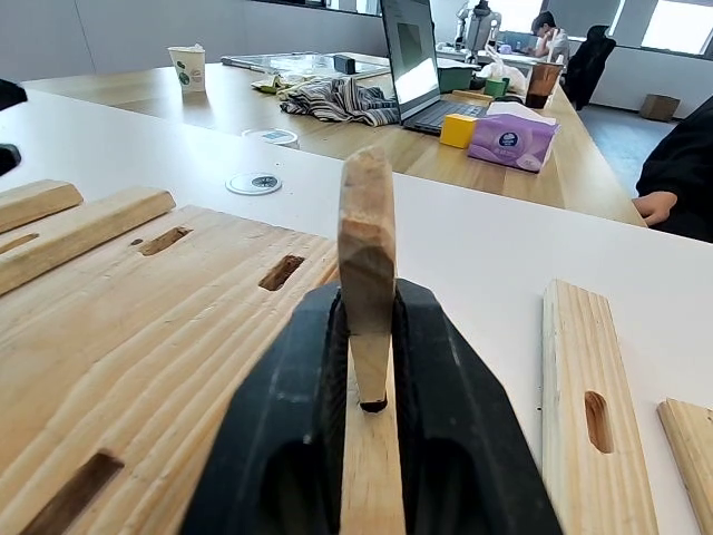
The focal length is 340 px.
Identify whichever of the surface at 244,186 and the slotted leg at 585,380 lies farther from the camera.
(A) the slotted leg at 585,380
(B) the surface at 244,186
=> B
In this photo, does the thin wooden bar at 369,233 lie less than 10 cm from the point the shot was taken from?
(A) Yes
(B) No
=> A
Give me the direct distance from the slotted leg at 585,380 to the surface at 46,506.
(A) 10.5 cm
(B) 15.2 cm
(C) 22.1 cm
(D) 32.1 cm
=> C
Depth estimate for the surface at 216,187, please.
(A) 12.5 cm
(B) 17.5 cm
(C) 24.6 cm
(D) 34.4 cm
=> D
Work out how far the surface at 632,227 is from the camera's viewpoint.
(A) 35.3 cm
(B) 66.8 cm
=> A
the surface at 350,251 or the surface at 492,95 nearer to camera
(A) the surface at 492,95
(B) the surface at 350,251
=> B
